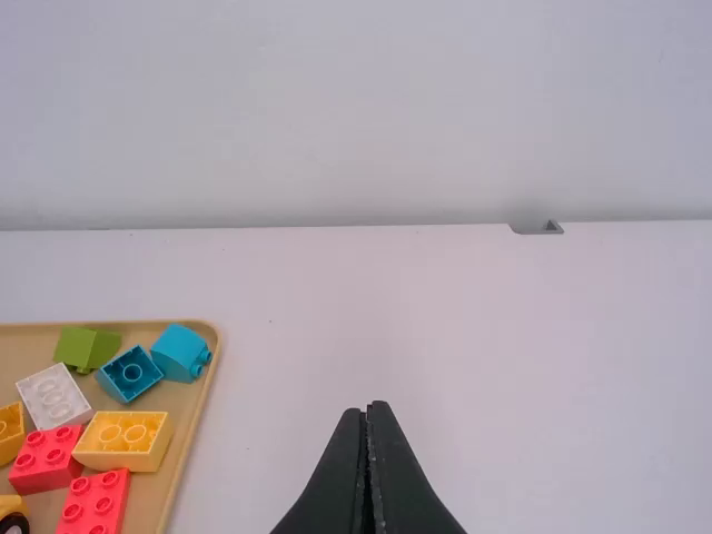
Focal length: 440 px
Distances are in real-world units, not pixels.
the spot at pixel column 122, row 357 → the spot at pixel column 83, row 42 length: 36.4 cm
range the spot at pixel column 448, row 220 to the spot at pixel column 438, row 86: 17.6 cm
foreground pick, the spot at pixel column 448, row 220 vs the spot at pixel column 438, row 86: the spot at pixel column 438, row 86
